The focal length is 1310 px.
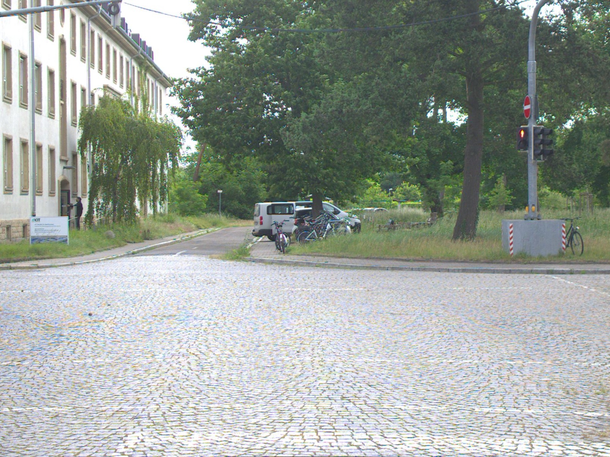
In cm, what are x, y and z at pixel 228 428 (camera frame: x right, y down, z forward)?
(-52, 135, 887)

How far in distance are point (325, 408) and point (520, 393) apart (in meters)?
1.93

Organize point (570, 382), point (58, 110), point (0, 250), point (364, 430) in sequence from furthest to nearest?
1. point (58, 110)
2. point (0, 250)
3. point (570, 382)
4. point (364, 430)

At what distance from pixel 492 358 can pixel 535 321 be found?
4.28 meters

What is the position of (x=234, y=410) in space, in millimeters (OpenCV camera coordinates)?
(-516, 1324, 9577)

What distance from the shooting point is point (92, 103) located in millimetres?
66416

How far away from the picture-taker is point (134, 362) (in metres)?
12.5

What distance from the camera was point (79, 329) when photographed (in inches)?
633

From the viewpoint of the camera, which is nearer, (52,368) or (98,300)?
(52,368)

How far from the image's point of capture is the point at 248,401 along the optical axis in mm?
10005

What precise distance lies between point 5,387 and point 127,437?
2.91m

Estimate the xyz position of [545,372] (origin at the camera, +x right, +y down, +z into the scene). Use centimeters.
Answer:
(222, 132, 1205)

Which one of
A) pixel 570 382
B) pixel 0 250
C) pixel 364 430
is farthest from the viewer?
pixel 0 250

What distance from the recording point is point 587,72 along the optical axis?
117 ft

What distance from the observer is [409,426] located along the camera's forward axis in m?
8.99

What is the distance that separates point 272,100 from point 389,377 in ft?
132

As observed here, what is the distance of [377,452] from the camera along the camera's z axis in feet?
26.6

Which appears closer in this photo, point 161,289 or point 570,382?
point 570,382

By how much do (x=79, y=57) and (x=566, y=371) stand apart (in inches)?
2094

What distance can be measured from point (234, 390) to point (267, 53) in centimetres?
4182

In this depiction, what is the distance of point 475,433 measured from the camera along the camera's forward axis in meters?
8.87

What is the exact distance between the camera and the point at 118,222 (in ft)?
190

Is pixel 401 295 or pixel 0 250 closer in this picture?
pixel 401 295
